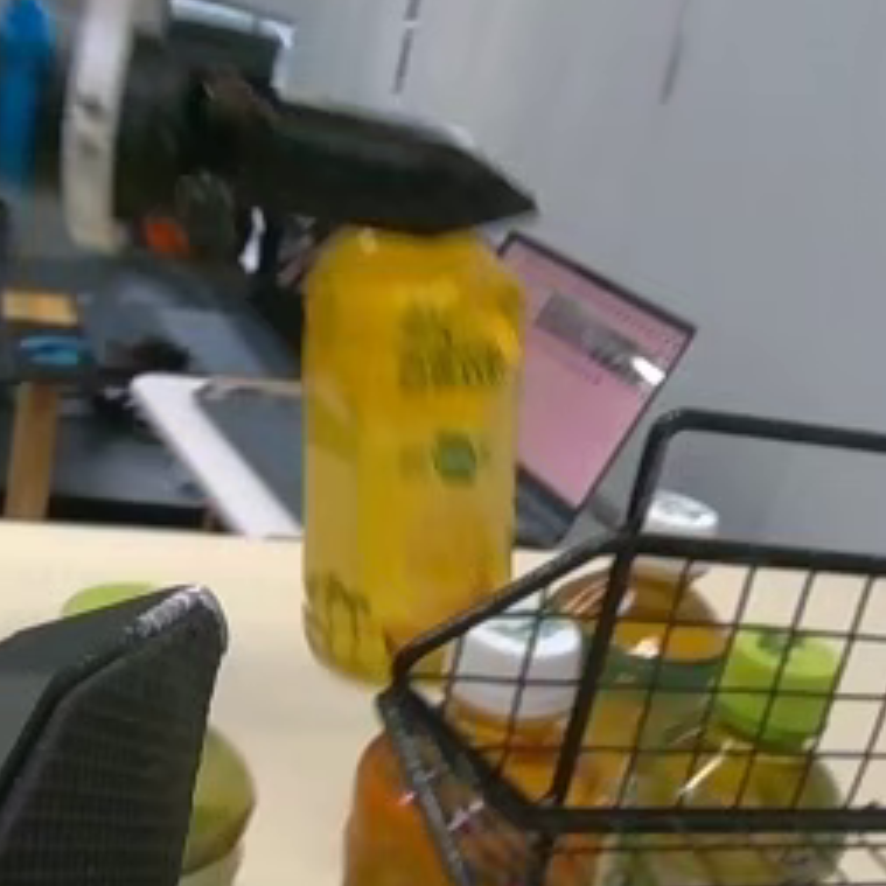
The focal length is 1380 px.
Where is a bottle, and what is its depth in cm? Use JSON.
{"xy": [414, 337], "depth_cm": 32.4}
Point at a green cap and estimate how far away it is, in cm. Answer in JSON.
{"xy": [779, 674], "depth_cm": 33.0}
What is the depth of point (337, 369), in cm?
33.0
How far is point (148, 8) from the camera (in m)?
0.338
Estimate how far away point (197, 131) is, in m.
0.341
